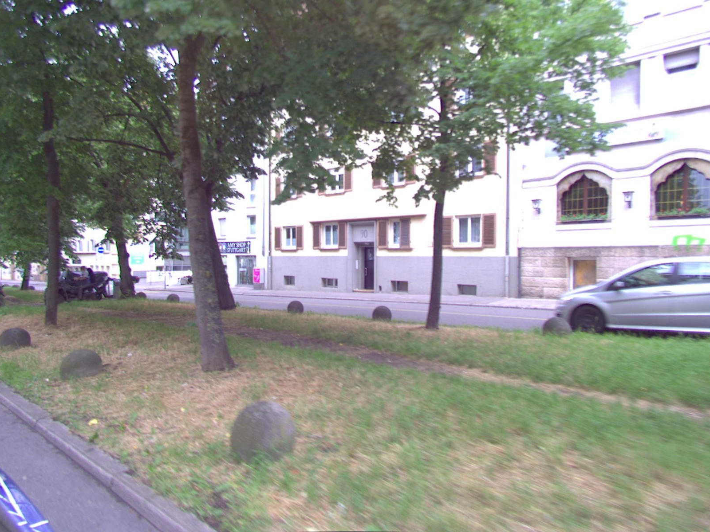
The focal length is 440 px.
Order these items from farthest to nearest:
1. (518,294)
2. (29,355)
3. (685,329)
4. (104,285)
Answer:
(104,285), (518,294), (685,329), (29,355)

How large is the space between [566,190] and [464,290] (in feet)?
19.1

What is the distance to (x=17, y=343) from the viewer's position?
7.96m

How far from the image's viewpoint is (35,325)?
35.7ft

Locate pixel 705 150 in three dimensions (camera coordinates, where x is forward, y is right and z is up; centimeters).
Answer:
(1398, 1106, 355)

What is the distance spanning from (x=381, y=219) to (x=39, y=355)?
16814mm

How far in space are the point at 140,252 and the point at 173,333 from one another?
41801 millimetres

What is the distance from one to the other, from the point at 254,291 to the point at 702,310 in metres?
23.6

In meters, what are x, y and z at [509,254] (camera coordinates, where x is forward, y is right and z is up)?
(18.06, 6.29, 0.47)

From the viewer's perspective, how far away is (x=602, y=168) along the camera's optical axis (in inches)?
623

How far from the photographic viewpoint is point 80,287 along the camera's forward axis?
2172cm

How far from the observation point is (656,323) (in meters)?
8.60

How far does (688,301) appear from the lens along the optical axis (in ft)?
26.9

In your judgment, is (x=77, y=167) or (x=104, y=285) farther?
(x=104, y=285)

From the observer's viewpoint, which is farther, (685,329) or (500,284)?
(500,284)

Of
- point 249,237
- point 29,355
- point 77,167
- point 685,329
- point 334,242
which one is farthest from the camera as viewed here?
point 249,237

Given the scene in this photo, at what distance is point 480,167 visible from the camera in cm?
761

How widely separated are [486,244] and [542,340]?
1221cm

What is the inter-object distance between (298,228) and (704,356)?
74.5 feet

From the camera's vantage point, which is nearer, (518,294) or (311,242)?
(518,294)

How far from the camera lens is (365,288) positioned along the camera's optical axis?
78.6ft

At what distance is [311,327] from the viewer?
343 inches

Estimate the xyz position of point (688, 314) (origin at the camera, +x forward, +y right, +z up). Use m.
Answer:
(8.21, 6.19, -0.88)
